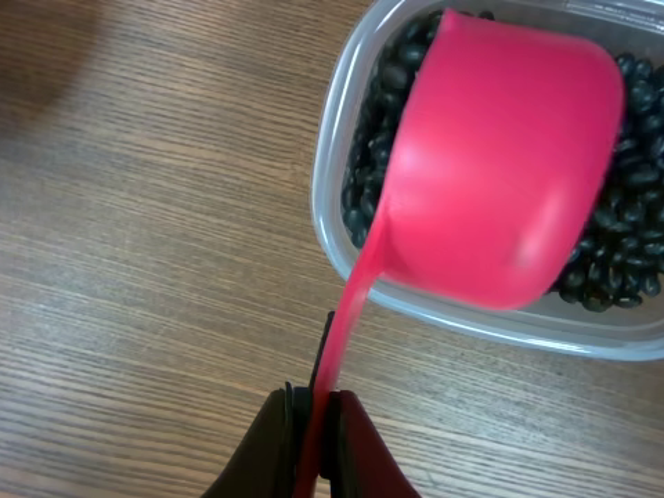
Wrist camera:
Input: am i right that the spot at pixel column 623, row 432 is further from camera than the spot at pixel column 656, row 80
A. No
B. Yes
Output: B
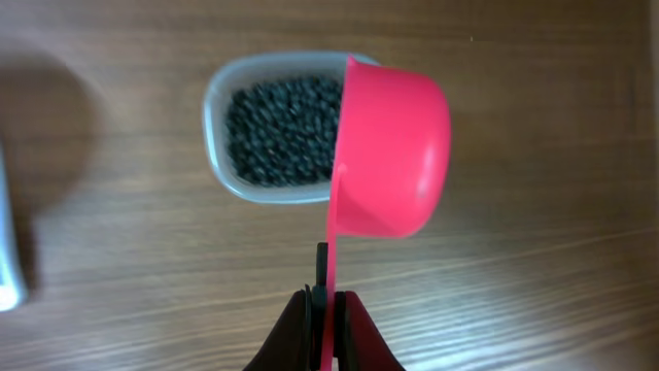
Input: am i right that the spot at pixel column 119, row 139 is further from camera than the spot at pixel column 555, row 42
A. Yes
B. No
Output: B
